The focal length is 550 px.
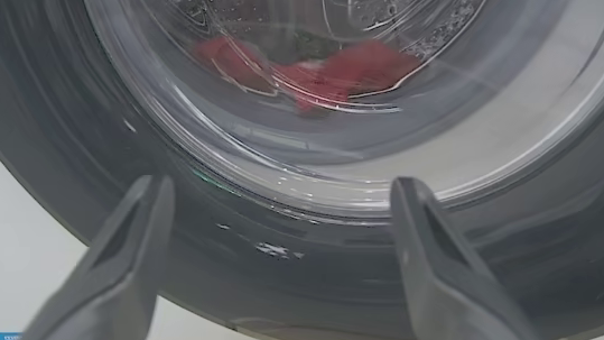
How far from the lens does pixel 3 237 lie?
0.403 m

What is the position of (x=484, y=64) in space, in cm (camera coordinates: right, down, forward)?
(12.4, -7.1, 36.7)

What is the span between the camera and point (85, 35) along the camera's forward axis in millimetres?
323

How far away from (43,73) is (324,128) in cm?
18.8

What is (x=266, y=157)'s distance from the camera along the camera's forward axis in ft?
1.239

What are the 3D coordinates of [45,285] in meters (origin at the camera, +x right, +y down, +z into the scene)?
(-0.202, 0.092, 0.433)

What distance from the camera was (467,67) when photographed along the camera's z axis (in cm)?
37.6

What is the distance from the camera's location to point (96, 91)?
330 millimetres

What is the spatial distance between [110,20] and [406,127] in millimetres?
211

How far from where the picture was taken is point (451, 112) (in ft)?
1.253

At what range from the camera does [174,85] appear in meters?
0.359

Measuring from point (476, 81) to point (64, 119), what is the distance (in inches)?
10.55

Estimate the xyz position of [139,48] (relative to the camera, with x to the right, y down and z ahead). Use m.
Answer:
(-0.103, -0.078, 0.344)

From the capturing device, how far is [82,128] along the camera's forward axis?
12.94 inches

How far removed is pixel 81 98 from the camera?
0.325 metres
